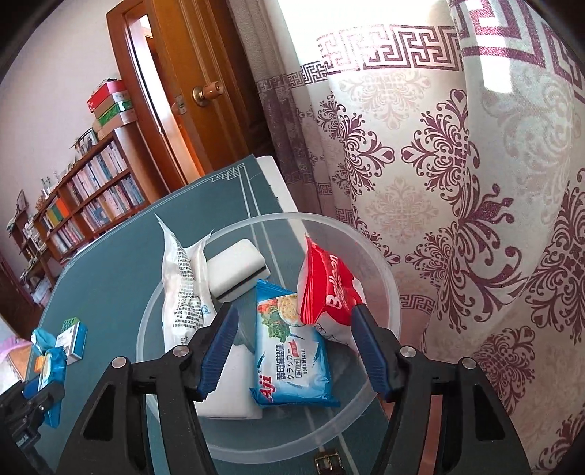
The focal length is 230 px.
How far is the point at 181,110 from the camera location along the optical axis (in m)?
0.480

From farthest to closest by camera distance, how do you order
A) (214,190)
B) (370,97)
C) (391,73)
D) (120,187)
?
(120,187)
(214,190)
(370,97)
(391,73)

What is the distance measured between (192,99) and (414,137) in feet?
1.914

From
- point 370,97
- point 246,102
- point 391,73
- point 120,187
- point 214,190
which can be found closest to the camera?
point 391,73

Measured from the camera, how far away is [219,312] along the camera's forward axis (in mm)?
104

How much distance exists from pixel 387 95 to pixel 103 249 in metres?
0.654

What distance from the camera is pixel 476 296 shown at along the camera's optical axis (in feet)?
0.273

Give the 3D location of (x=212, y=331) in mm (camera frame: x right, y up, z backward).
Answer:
(-35, -37, -88)

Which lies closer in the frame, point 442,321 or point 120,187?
point 442,321

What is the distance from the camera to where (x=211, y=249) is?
0.781ft

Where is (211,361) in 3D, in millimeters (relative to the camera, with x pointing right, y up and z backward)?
(-32, -44, -75)

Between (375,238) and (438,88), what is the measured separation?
8.34 inches

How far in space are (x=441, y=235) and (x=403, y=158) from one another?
120mm

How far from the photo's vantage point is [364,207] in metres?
0.280

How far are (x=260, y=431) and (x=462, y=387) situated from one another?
0.130 m

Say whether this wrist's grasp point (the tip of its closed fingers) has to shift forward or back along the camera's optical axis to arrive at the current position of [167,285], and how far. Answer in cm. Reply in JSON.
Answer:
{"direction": "forward", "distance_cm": 3.6}

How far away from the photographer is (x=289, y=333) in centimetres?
14.1

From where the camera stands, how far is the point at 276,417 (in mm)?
121

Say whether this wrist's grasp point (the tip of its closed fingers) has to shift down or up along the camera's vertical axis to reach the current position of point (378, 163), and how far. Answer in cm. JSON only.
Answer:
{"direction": "up", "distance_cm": 12.9}

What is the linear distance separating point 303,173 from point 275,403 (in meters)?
0.824

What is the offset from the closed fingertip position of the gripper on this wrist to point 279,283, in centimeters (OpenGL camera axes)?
(-1.4, 0.2, -8.3)

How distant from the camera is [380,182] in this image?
0.239m

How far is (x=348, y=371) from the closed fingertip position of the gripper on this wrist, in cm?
5.6

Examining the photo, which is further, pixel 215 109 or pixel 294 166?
pixel 294 166

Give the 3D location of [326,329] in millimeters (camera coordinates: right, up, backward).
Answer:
(18, -45, -116)

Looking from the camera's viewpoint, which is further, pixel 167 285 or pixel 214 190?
pixel 214 190

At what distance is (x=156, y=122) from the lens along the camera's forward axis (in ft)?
3.409
